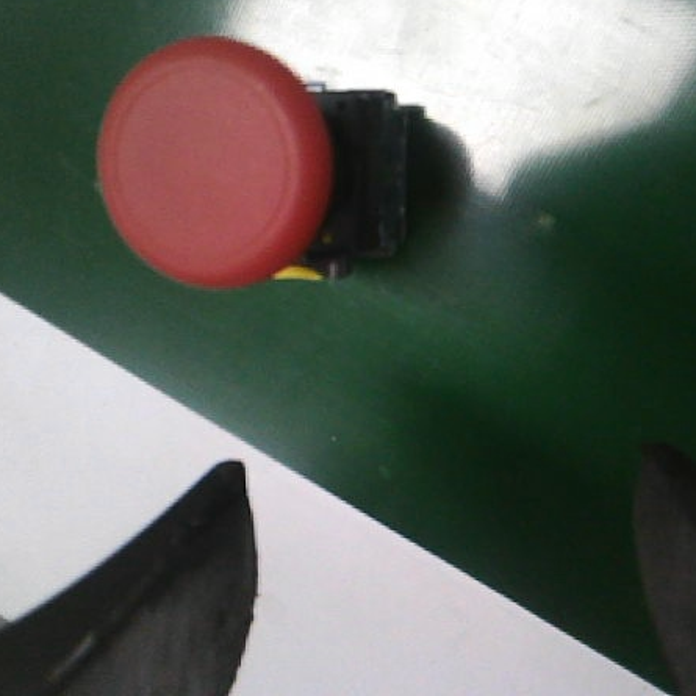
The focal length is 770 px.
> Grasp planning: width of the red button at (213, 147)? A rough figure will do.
3 centimeters, roughly.
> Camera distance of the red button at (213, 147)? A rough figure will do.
9 centimeters.
